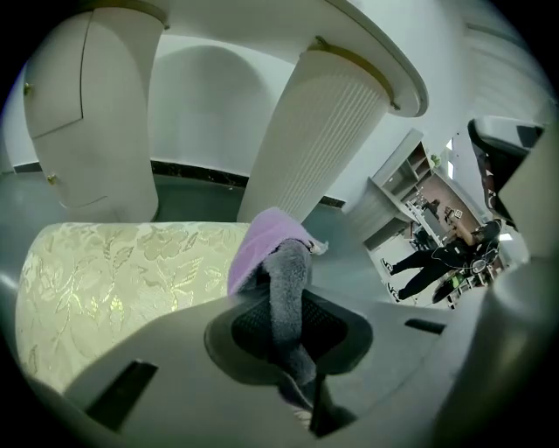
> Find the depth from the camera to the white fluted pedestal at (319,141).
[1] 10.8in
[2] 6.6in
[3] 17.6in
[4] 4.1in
[1] 10.8in
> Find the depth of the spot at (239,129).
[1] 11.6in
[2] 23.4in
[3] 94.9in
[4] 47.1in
[2] 23.4in
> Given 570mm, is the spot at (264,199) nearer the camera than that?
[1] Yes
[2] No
[1] Yes
